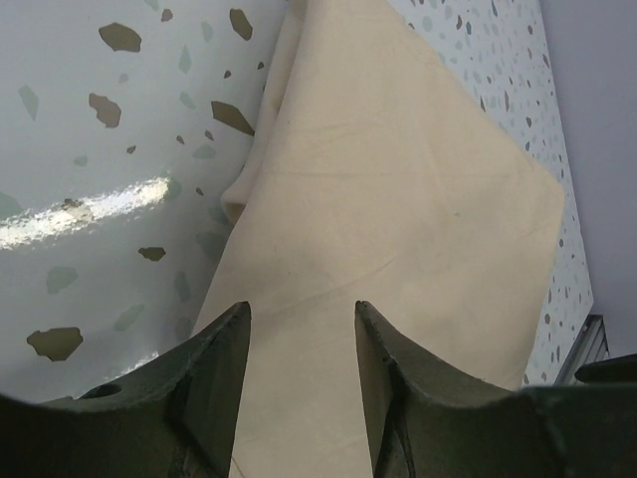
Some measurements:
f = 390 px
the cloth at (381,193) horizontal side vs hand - Right.
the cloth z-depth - 21.8cm.
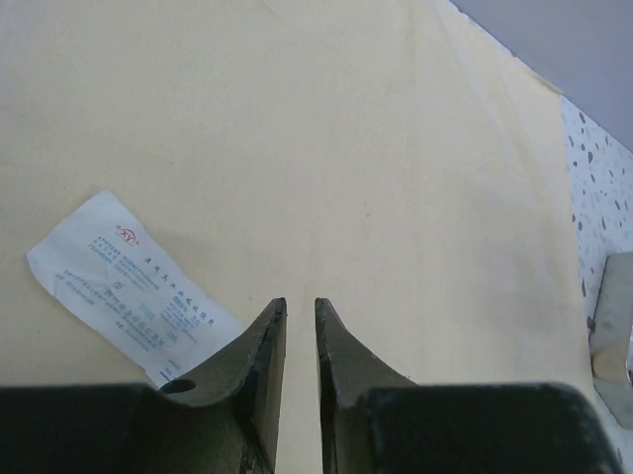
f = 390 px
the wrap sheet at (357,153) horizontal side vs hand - Right.
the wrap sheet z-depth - 30.7cm.
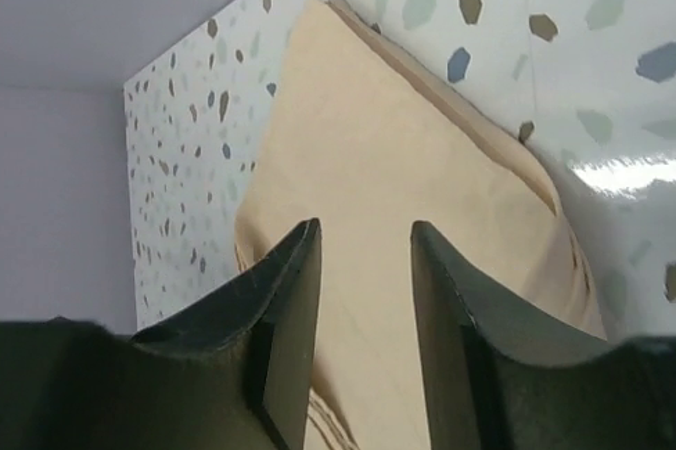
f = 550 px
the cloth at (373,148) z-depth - 28.2cm.
